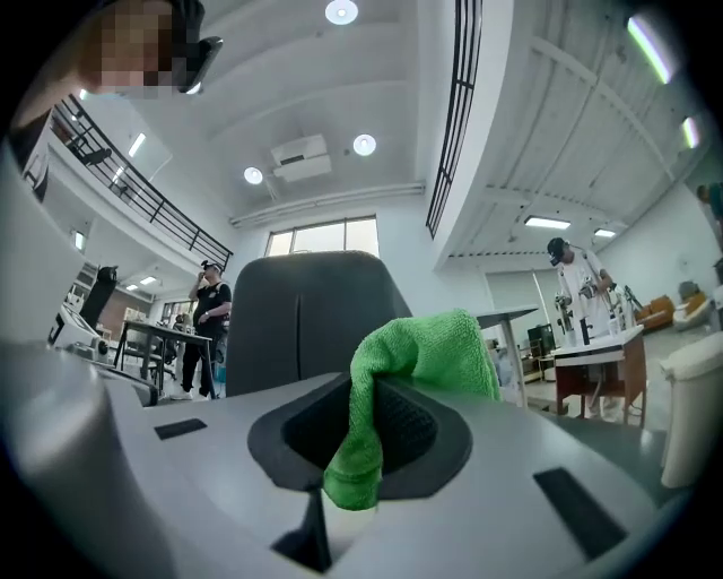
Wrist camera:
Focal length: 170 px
Q: In this picture, how far from the camera is pixel (220, 354), in cm? Round it. Write numbers in words.
A: one hundred fifty-three centimetres
Q: Going by depth from the camera, is pixel (245, 334) the nearer one relative to pixel (257, 244)? True or false?
A: true
Q: How far away does pixel (314, 143) sit from the point where this was shot, in cm? Round it. Write numbers in words.
A: three hundred thirty-five centimetres
